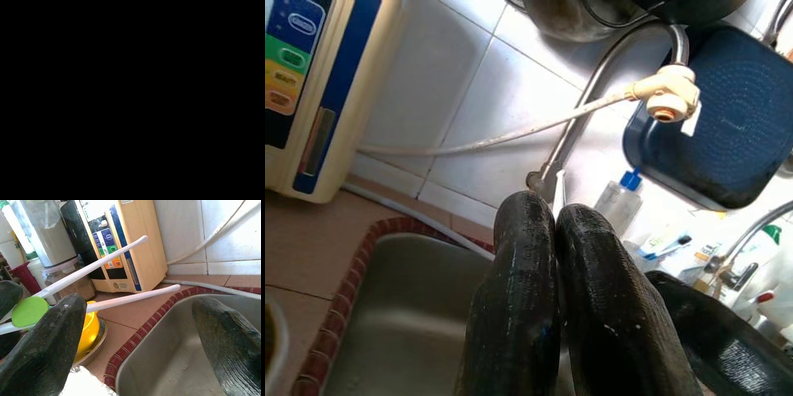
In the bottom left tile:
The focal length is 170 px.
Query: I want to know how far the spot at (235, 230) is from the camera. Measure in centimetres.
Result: ~36.3 cm
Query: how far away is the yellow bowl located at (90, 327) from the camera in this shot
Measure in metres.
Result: ~0.298 m
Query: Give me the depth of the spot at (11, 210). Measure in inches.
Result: ~19.2 in
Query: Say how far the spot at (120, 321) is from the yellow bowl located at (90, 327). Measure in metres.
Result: ~0.098 m
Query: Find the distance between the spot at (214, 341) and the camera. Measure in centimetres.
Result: ~7.7 cm
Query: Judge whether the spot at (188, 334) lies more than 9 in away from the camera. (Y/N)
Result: Y
